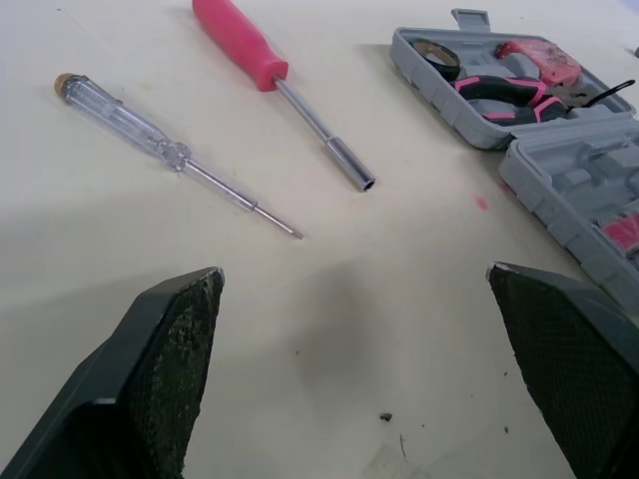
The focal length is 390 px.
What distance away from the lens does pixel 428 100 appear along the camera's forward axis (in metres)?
0.259

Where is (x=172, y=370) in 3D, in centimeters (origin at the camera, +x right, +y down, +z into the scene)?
(-2.6, 2.3, 6.8)

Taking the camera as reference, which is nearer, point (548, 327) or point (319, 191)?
point (548, 327)

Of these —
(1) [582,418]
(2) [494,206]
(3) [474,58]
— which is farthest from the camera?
(3) [474,58]

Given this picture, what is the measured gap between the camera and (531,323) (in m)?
0.083

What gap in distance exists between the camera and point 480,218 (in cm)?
20.3

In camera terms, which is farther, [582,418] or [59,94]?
[59,94]

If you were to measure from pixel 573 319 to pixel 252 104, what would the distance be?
177 millimetres

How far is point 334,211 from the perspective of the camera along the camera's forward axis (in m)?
0.171

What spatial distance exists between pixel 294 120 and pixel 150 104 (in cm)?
6.9

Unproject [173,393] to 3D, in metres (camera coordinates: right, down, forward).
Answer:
(-0.026, 0.027, 0.067)

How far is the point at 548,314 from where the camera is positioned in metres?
0.076

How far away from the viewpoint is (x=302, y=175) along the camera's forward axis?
0.590 ft

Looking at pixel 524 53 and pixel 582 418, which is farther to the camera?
pixel 524 53

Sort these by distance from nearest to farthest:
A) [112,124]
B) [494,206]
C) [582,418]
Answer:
[582,418] → [112,124] → [494,206]

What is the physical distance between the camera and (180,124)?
176mm

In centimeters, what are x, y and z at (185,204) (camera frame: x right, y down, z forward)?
(-5.3, -1.3, 15.1)

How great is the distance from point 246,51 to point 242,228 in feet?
0.374

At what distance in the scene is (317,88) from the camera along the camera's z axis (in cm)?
23.0

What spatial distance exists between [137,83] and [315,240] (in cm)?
11.8

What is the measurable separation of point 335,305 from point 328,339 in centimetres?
1.4

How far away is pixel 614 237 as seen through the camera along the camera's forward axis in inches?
7.76

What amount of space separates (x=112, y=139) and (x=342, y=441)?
0.144 meters
